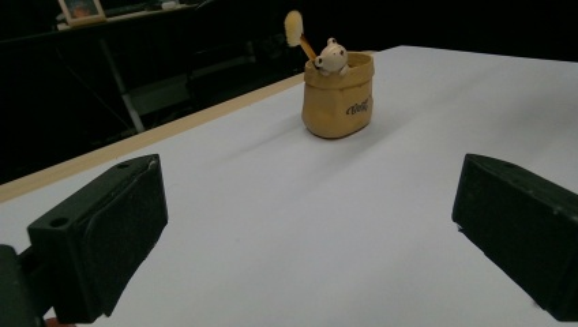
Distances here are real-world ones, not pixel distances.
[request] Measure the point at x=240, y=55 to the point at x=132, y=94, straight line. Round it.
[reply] 25 inches
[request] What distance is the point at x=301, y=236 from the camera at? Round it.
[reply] 9 inches
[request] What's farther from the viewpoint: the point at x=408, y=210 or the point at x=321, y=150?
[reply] The point at x=321, y=150
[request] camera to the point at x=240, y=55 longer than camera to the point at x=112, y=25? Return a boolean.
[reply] True
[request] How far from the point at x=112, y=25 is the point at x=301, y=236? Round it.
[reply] 39 inches
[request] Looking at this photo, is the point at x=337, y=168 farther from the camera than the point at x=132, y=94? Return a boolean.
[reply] False
